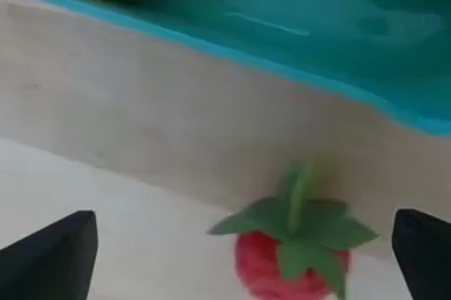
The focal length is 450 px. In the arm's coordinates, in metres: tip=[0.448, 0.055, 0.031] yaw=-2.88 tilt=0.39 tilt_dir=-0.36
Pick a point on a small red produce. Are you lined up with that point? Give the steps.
Small red produce: at (291, 267)
Spot straight below the gripper: (258, 224)
Error right in the image: about 0.010 m
Error up in the image: about -0.008 m
Image right, in the arm's axes = (cos(yaw), sin(yaw)) = (cos(-2.88), sin(-2.88)) = (-0.966, -0.259)
Image up, in the arm's axes = (-sin(yaw), cos(yaw)) = (0.259, -0.966)
Move = error right * image right + error up * image up = 0.010 * (-0.966, -0.259) + (-0.008) * (0.259, -0.966) = (-0.012, 0.005) m
Target = tip + move = (0.448, 0.055) + (-0.012, 0.005) = (0.436, 0.060) m
Length of the move = sqrt((-0.012)^2 + 0.005^2) = 0.013 m
Lined up (within 0.02 m)? 0.013 < 0.02, so yes
